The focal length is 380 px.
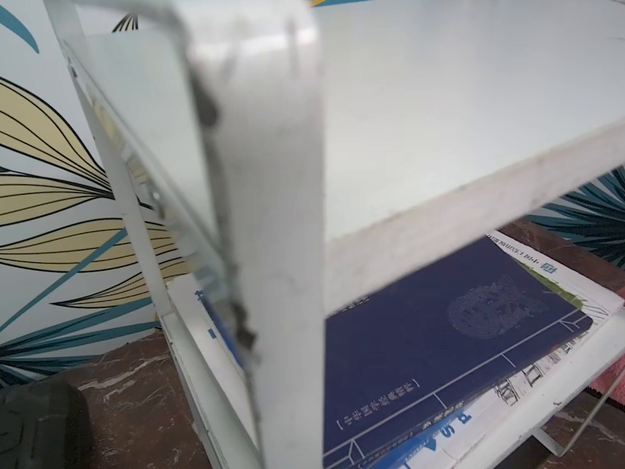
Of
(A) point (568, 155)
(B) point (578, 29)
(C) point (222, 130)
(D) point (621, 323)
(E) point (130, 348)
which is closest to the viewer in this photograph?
(C) point (222, 130)

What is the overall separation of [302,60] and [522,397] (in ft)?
0.76

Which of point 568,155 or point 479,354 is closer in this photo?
point 568,155

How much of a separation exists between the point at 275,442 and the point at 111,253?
0.45m

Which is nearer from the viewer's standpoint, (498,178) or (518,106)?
(498,178)

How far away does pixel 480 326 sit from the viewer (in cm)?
22.5

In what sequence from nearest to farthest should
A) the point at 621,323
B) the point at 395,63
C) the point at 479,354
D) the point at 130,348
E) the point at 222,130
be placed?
the point at 222,130 < the point at 395,63 < the point at 479,354 < the point at 621,323 < the point at 130,348

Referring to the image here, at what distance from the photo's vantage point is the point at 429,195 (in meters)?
0.07

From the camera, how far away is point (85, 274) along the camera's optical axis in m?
0.43

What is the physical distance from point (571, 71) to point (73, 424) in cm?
41.9

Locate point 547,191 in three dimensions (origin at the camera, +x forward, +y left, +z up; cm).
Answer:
(8.8, -5.2, 0.8)

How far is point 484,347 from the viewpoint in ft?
0.70

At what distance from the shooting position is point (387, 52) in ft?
0.51

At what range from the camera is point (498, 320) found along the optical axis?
22.9cm

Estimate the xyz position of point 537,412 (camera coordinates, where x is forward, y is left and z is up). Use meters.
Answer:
(0.211, -0.126, -0.094)

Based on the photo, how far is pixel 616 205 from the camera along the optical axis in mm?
657

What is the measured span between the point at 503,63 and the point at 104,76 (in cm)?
13.1

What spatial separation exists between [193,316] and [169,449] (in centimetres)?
20.1

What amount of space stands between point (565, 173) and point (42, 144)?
42.7 cm

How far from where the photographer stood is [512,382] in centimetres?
21.2

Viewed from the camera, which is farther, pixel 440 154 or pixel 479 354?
pixel 479 354

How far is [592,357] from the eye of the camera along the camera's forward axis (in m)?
0.24

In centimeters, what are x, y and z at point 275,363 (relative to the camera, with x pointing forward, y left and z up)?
(5.5, 0.6, -1.8)
